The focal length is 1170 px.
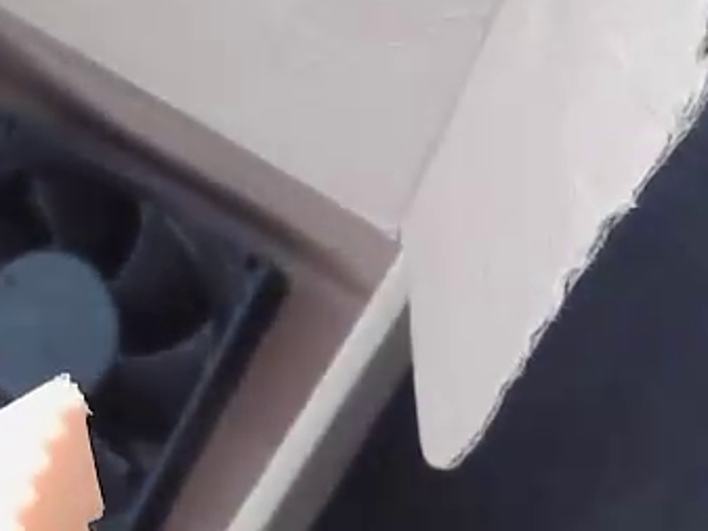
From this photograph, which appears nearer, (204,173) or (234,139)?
(234,139)

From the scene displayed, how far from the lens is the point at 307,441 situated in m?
0.223

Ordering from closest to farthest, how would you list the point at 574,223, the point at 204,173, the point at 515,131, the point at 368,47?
the point at 574,223 < the point at 515,131 < the point at 368,47 < the point at 204,173

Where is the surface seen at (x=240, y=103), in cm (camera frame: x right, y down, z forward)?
(-2.4, -3.4, 24.0)

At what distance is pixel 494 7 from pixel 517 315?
3.36 inches

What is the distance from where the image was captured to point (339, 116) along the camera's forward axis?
0.761 feet

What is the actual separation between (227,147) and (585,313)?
0.396 feet

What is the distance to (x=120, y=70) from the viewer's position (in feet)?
0.810

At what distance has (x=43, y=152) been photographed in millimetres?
305

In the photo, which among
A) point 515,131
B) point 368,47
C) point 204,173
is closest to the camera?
point 515,131

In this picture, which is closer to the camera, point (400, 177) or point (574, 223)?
point (574, 223)

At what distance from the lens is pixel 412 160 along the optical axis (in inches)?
9.01

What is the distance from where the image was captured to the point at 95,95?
0.281m

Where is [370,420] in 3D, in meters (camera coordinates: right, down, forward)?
(0.004, 0.039, 0.287)

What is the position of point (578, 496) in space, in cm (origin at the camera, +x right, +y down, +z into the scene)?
(6.1, 6.3, 30.7)

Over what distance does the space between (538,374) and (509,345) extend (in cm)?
17.7

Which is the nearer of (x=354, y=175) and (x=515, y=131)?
(x=515, y=131)

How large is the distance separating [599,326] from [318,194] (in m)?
0.112

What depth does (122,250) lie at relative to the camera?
0.303 metres

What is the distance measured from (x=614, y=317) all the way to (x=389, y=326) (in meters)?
0.110

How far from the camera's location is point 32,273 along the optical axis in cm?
29.5

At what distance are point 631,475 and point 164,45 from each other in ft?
0.557

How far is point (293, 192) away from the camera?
0.256m
